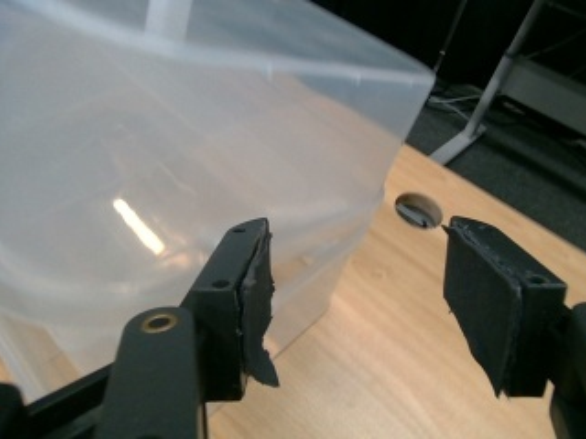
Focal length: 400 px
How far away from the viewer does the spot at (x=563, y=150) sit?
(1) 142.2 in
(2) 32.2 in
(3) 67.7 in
3
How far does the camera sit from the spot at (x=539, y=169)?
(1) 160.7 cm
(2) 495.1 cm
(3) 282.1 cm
1
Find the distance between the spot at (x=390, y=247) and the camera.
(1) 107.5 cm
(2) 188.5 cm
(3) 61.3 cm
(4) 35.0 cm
4
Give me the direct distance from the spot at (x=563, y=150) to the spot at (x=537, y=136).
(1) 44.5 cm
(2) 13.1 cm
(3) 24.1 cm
2
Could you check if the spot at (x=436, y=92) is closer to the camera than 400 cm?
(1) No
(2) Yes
2
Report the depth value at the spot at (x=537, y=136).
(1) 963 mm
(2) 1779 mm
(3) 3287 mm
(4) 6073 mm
2
